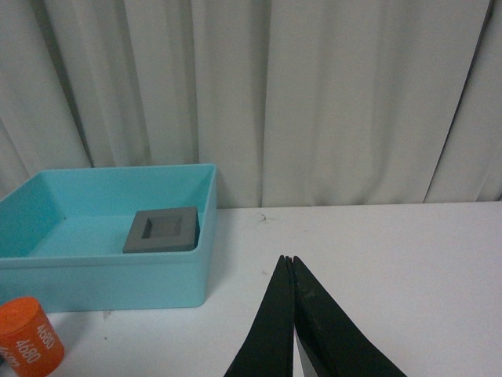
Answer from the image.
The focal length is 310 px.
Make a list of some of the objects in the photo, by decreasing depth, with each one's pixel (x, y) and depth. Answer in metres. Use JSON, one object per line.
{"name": "white curtain", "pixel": [298, 102], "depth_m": 0.488}
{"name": "gray square block", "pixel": [171, 229], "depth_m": 0.443}
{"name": "orange cylinder", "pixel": [29, 342], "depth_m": 0.310}

